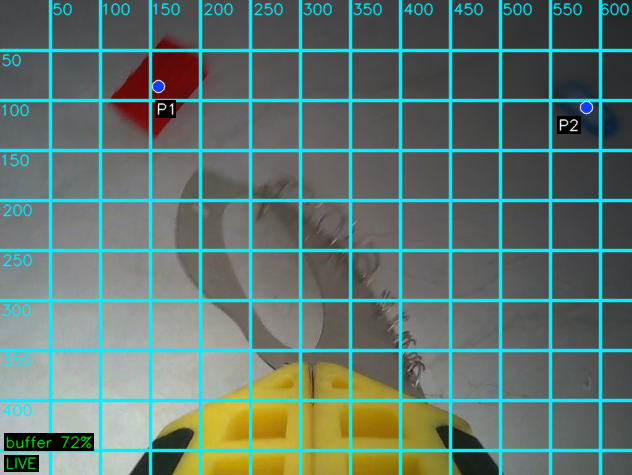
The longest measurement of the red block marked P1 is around 6 centimetres.
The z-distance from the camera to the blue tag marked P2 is 27 centimetres.
